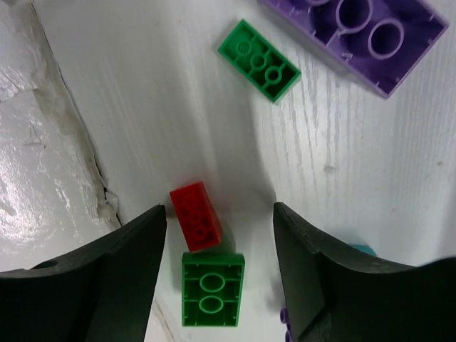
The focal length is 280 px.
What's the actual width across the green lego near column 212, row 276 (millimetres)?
Approx. 31 millimetres.
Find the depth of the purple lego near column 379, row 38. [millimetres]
Approx. 105 millimetres.
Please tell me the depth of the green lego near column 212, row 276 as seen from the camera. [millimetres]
Approx. 148 millimetres.
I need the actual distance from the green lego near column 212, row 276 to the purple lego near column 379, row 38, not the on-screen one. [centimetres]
Approx. 13.1 centimetres.
